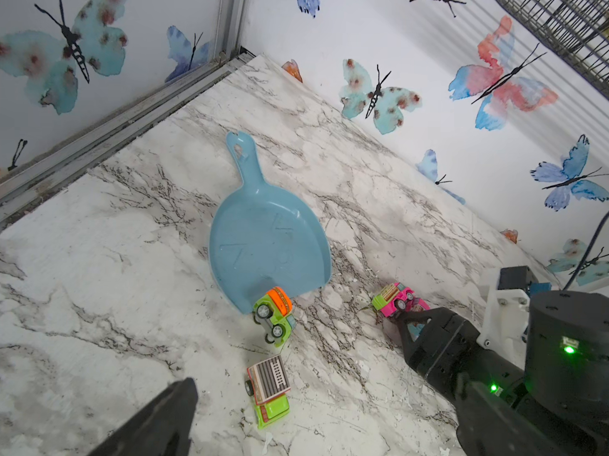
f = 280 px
For the log: distance between the surface at [322, 204] and the surface at [512, 234] in centimeters? Reply in plain English.
Answer: It comes to 44.3 centimetres.
Identify the one closer to the camera: the surface at [512, 234] or the surface at [244, 269]. Reply in plain English.
Answer: Looks like the surface at [244, 269].
Report the depth value at the surface at [322, 204]. In centimeters, please. Reply in plain English.
Answer: Depth: 41.0 centimetres.
Please tell me the depth of the surface at [510, 447] as seen from the camera. In centimeters, please. Reply in plain English.
Answer: 6.0 centimetres, roughly.
How much more depth does the surface at [261, 49] have than the surface at [204, 140] in centimeters? Reply in plain English.
Answer: 14.7 centimetres behind.
What distance is the surface at [253, 210] from the camera at in centimeters? Reply in plain English.
Answer: Close to 35.1 centimetres.
